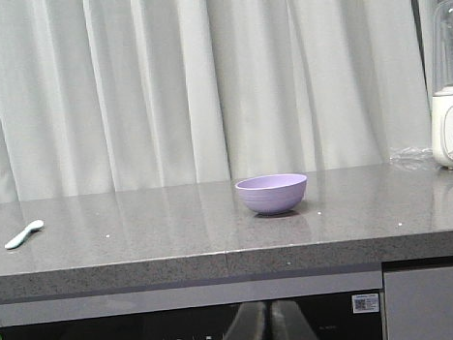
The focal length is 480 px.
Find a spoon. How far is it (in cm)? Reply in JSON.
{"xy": [36, 225], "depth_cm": 97.6}
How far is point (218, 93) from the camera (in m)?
1.276
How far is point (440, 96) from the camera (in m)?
1.076
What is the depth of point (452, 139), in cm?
104.6
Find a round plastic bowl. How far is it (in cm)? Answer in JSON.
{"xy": [273, 194], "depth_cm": 83.4}
